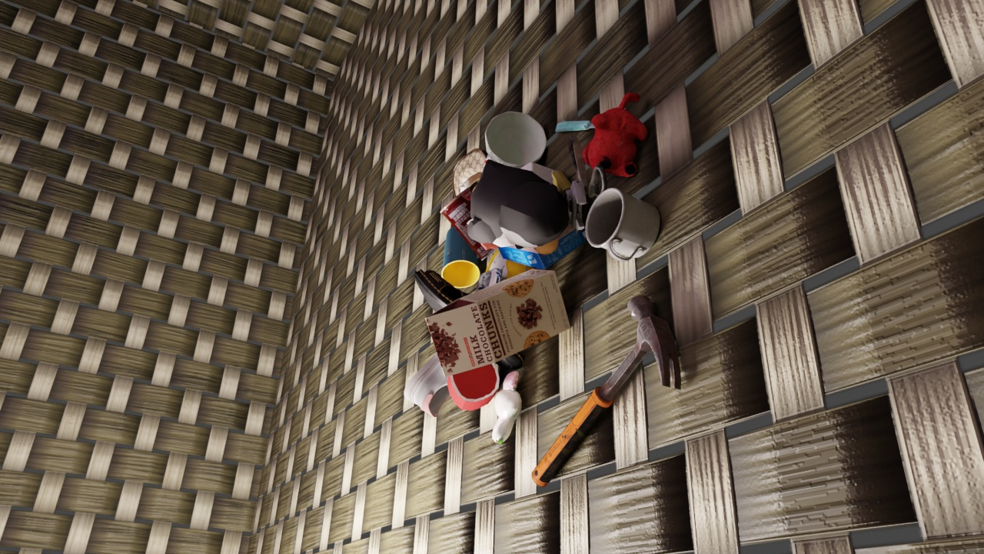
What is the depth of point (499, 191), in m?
1.200
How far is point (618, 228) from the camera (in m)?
0.931
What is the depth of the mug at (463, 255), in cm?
146.4
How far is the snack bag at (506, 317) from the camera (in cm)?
106.9
